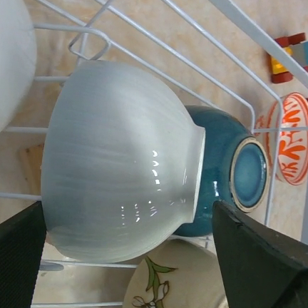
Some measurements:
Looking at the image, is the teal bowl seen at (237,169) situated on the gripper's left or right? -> right
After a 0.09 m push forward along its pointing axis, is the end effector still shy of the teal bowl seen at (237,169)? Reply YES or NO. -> NO.
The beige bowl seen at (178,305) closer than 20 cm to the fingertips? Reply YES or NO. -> YES.
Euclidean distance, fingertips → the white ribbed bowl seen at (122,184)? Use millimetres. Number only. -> 27
